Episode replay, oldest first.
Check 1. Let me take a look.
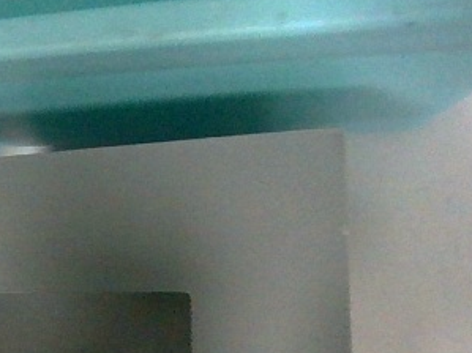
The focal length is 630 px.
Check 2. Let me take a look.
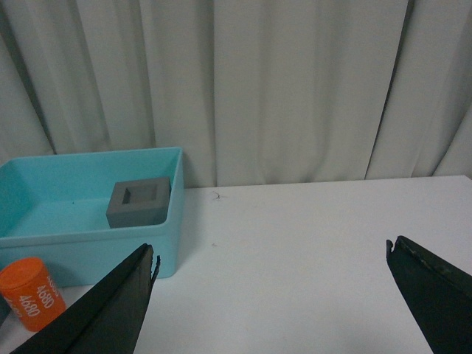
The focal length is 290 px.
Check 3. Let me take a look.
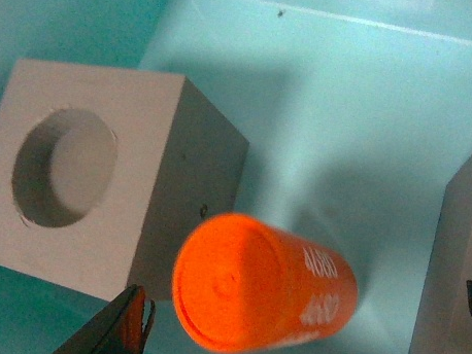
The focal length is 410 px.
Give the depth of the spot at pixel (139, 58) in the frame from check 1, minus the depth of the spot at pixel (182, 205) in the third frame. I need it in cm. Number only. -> -10.3
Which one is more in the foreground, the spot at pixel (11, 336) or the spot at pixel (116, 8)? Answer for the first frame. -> spot at pixel (116, 8)
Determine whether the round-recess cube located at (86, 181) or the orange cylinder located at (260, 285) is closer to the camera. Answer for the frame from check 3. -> orange cylinder
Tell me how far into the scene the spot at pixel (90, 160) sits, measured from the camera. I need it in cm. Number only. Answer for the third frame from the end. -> 9.2
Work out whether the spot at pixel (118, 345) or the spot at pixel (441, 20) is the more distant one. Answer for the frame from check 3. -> spot at pixel (441, 20)
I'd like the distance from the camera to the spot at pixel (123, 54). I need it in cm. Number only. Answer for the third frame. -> 26.1
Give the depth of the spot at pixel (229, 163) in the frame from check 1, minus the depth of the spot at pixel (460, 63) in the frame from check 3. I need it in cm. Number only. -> -12.2
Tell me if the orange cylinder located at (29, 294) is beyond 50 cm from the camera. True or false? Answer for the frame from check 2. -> False.
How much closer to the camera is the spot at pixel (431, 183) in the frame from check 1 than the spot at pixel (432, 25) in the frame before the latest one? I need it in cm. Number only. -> 29.3
